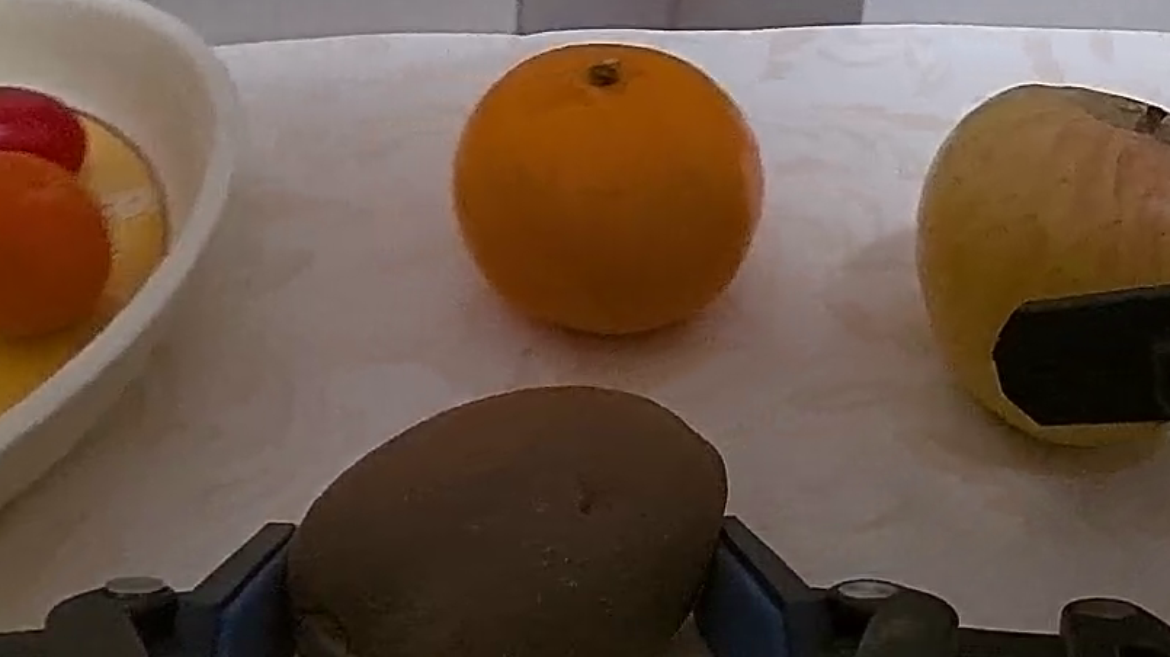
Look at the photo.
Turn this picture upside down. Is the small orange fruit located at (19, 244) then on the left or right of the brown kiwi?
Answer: right
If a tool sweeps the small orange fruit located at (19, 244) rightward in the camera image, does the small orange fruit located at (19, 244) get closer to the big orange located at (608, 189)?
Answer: yes
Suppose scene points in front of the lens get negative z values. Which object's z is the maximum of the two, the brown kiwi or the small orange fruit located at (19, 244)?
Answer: the brown kiwi
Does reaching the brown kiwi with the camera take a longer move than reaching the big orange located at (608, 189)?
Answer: no
